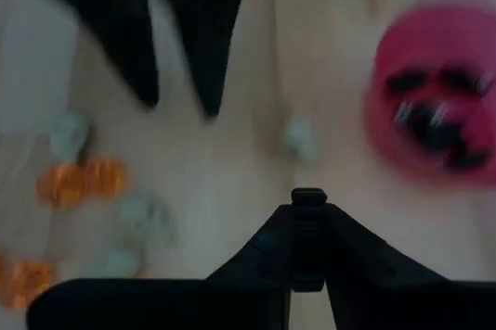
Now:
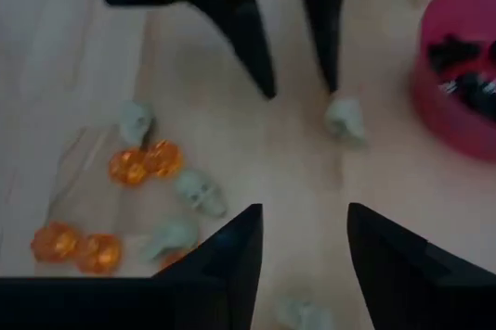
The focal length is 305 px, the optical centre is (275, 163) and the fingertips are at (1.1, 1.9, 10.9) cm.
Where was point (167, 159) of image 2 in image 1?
[109, 179]
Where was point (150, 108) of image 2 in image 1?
[88, 118]
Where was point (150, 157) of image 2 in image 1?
[90, 176]
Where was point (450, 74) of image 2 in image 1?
[399, 102]
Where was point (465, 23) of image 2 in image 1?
[418, 51]
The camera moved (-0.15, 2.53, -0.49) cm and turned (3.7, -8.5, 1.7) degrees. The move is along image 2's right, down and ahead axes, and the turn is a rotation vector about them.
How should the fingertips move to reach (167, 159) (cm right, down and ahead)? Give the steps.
Match in image 1: (109, 179)
Lens distortion: small
Corrected for the turn = (109, 179) rotated by (-3.7, 8.5, -1.7) degrees = (164, 201)
Shift in y = 201 - 159 = 42 px
Pixels from centre = 201 - 163 = 38 px
Depth = (focal length · move down - pixels from centre · move ahead) / shift = (305 · 2.53 - 38 · (-0.49)) / 42 = (771.65 - (-18.62)) / 42 = 790.27 / 42 = 18.8 cm
Right of the camera = (x - centre x) · depth / focal length = (167 - 275) · 18.8 / 305 = -6.7 cm
Down from the camera = (y - centre y) · depth / focal length = (159 - 163) · 18.8 / 305 = -0.2 cm
Offset = (right, down, depth) - fingertips = (-6.7, -0.2, 18.8) - (1.1, 1.9, 10.9) = (-7.8, -2.1, 7.9) cm
Between the fingers? no
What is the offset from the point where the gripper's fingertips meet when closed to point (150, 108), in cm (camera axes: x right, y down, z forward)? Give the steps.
Match in image 1: (88, 118)
Lens distortion: small
Corrected for the turn = (88, 118) rotated by (-3.7, 8.5, -1.7) degrees = (146, 145)
Shift in y = 145 - 108 = 37 px
Pixels from centre = 145 - 163 = -18 px
Depth = (focal length · move down - pixels from centre · move ahead) / shift = (305 · 2.53 - (-18) · (-0.49)) / 37 = (771.65 - 8.82) / 37 = 762.83 / 37 = 20.6 cm
Right of the camera = (x - centre x) · depth / focal length = (150 - 275) · 20.6 / 305 = -8.4 cm
Down from the camera = (y - centre y) · depth / focal length = (108 - 163) · 20.6 / 305 = -3.7 cm
Offset = (right, down, depth) - fingertips = (-8.4, -3.7, 20.6) - (1.1, 1.9, 10.9) = (-9.5, -5.6, 9.7) cm
Between the fingers? no
